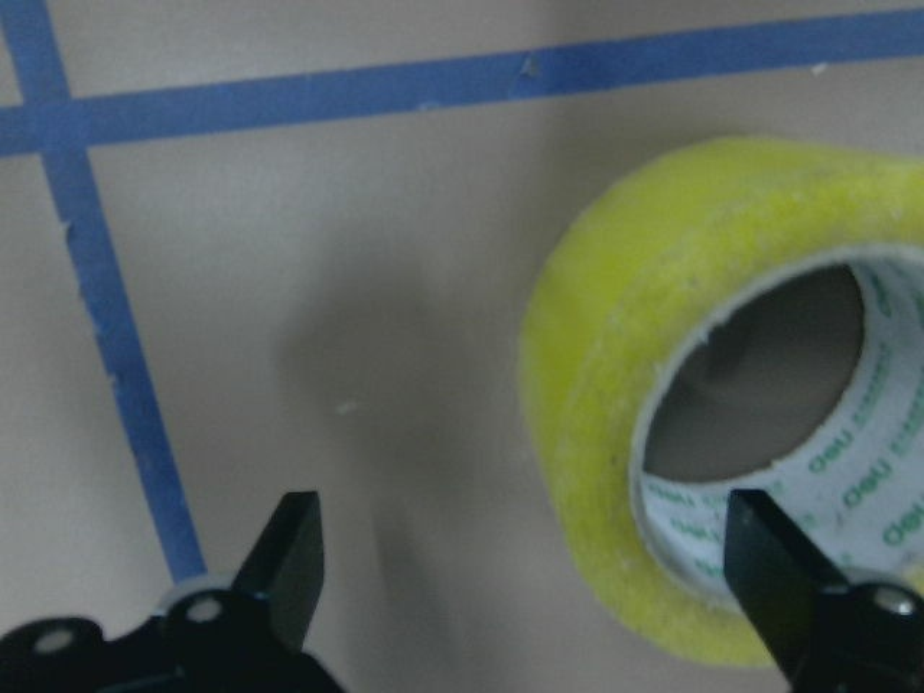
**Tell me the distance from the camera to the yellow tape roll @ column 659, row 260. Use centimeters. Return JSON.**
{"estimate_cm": 11.9}

